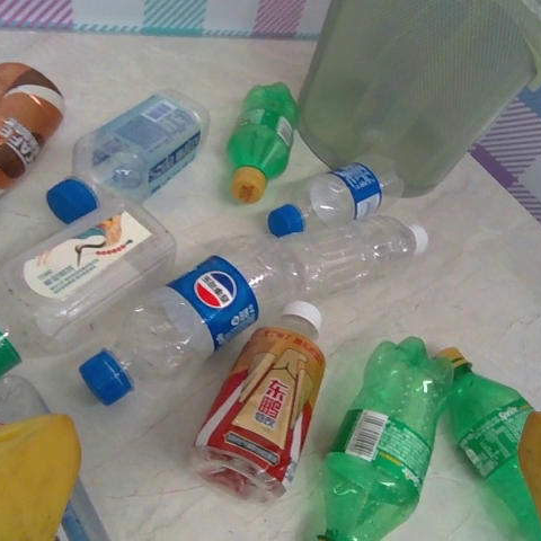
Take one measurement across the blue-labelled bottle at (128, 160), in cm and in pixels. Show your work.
Physical size ~ 6.2 cm
Opposite edges: (107, 124), (149, 195)
Size in pixels = sqrt((149 - 107)**2 + (195 - 124)**2) = 82 px
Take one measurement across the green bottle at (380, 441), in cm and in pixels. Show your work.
Physical size ~ 5.7 cm
Opposite edges: (340, 430), (430, 456)
Size in pixels = sqrt((430 - 340)**2 + (456 - 430)**2) = 94 px
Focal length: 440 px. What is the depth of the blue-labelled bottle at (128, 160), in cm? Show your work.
Depth = focal length * physical size / size in pixels = 440 * 6.2 / 82 = 33.3 cm
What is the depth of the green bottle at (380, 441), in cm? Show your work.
Depth = focal length * physical size / size in pixels = 440 * 5.7 / 94 = 26.7 cm
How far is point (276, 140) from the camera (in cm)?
40.8
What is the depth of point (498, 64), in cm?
38.7
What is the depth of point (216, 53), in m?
0.58
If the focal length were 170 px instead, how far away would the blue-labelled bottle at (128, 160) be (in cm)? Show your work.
Depth = focal length * physical size / size in pixels = 170 * 6.2 / 82 = 12.9 cm
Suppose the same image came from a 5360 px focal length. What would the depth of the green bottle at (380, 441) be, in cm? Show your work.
Depth = focal length * physical size / size in pixels = 5360 * 5.7 / 94 = 325.0 cm
